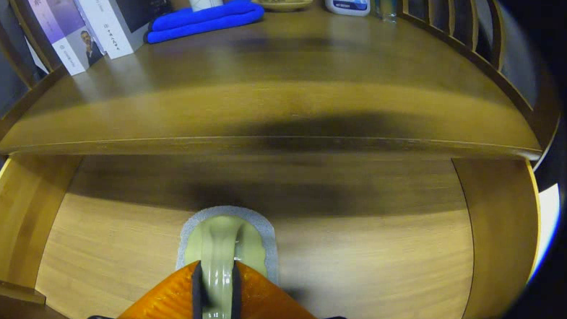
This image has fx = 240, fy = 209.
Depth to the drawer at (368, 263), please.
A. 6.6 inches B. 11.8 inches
A. 6.6 inches
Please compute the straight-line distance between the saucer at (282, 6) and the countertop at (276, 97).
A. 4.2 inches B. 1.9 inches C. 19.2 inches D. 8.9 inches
D. 8.9 inches
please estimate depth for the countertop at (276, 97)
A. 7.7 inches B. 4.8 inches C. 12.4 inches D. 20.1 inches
B. 4.8 inches
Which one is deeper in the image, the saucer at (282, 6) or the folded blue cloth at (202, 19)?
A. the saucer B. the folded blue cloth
A. the saucer
